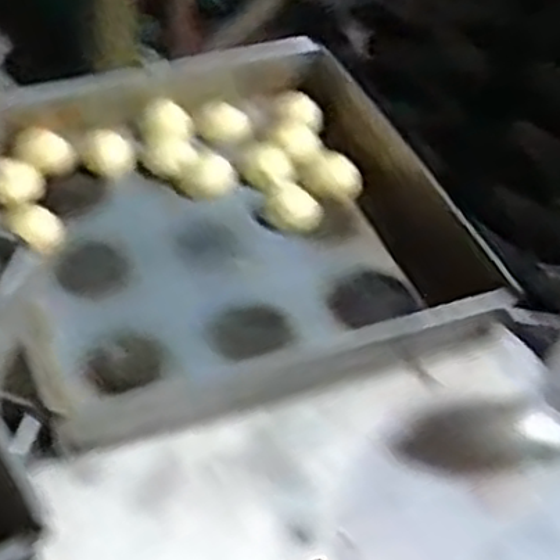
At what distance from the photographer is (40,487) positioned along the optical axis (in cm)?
67.0

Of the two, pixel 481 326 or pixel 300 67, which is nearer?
pixel 481 326

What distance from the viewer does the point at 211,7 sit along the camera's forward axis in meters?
2.42

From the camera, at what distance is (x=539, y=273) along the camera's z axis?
69.14 inches

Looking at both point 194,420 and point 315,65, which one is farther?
point 315,65

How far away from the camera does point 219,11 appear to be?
2.42 metres

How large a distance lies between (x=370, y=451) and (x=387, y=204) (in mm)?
272

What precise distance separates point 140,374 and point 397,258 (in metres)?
0.28

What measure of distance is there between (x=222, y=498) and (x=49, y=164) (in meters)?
0.39

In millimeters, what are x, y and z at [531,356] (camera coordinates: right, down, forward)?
(217, 66, 821)

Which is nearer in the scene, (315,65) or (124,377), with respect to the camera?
(124,377)

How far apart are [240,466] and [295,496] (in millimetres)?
48

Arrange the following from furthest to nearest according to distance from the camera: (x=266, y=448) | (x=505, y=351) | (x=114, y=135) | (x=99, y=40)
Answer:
(x=99, y=40) → (x=114, y=135) → (x=505, y=351) → (x=266, y=448)

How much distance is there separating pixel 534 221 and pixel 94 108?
38.22 inches

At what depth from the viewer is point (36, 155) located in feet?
2.96

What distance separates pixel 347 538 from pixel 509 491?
14.3cm

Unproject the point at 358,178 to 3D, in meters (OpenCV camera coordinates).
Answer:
(0.078, -0.103, 0.929)

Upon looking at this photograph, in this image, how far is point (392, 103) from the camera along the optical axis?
7.177ft

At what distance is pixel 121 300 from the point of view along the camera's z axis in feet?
2.68

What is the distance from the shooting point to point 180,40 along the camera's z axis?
6.115 ft

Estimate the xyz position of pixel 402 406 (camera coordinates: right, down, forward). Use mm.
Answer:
(99, 104, 765)

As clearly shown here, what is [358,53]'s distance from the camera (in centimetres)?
243.1

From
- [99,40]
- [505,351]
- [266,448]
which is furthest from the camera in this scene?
[99,40]
